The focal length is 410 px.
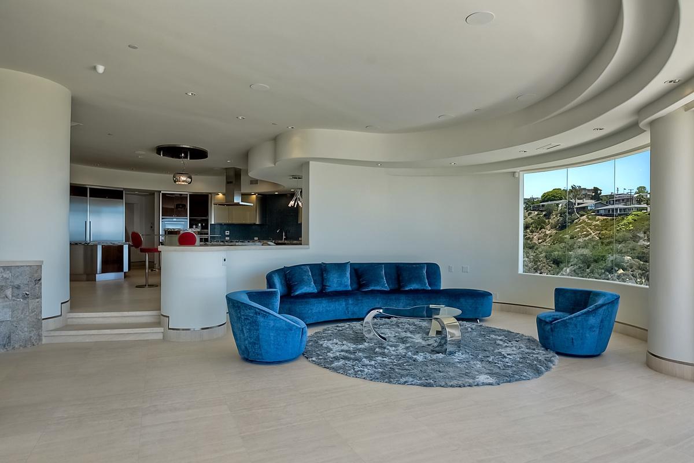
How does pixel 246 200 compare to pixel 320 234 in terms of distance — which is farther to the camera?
pixel 246 200

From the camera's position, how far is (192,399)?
3432 millimetres

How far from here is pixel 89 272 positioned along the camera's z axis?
9859mm

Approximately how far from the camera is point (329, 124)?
6625 millimetres

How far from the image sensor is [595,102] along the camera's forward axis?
15.1ft

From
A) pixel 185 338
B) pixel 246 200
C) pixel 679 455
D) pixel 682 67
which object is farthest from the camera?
pixel 246 200

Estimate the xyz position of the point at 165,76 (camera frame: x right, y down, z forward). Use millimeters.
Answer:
(-2054, -1747, 4645)

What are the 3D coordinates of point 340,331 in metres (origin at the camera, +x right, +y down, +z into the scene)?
(-0.10, 1.43, 5.89)

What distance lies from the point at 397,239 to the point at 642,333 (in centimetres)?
412

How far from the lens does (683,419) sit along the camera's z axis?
123 inches

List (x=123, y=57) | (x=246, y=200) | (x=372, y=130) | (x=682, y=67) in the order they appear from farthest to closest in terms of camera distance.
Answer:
(x=246, y=200), (x=372, y=130), (x=123, y=57), (x=682, y=67)

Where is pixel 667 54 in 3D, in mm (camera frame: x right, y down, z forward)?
(2470, -1368, 3174)

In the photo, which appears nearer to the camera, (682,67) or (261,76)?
(682,67)

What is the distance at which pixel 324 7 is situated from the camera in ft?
10.6

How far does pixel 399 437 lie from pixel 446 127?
513 centimetres

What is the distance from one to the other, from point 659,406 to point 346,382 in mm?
2616

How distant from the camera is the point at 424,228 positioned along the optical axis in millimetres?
8211

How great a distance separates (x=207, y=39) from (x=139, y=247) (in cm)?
611

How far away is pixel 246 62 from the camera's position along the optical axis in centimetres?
427

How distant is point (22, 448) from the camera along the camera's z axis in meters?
2.60

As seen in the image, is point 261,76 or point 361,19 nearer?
point 361,19

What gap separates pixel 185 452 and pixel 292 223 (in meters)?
9.96

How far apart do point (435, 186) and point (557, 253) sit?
2.54 m
